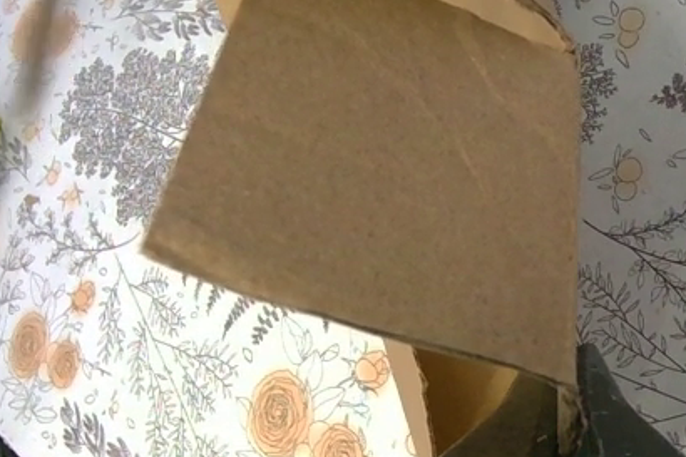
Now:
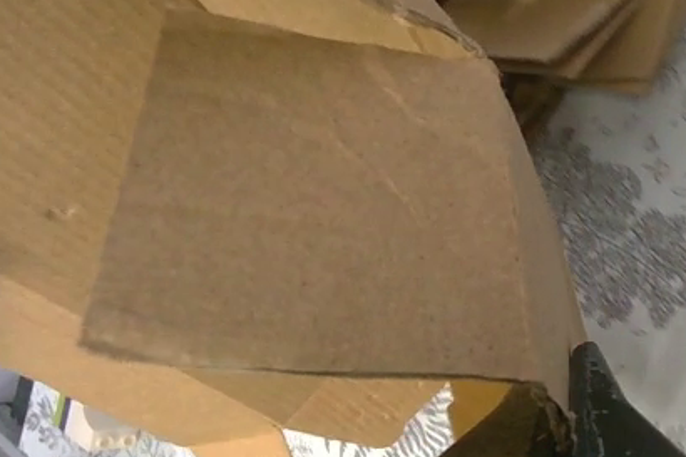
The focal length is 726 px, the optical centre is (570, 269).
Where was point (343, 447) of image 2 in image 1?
[201, 281]
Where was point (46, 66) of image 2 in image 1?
out of view
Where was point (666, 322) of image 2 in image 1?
hidden
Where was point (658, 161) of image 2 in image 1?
out of view
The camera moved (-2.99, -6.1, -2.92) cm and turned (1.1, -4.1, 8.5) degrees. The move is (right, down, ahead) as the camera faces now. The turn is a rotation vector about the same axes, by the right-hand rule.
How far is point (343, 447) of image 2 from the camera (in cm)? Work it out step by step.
Match in image 1: (201, 281)
Lens distortion: small
With the camera's turn undone = (201, 281) rotated by (-1.1, 4.1, -8.5) degrees = (270, 343)
Parallax in y = 343 − 447 = -104 px
Pixels from centre = 343 − 269 = 74 px
Depth = (focal length × move down − pixels from centre × move ahead) / parallax = (726 × (-6.1) − 74 × (-2.92)) / (-104) = (-4428.6 − (-216.08)) / (-104) = -4212.52 / (-104) = 40.5 cm
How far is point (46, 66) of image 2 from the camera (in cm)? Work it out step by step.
Match in image 1: out of view, so can't triangulate
Depth by eye ≈ 16.6 cm
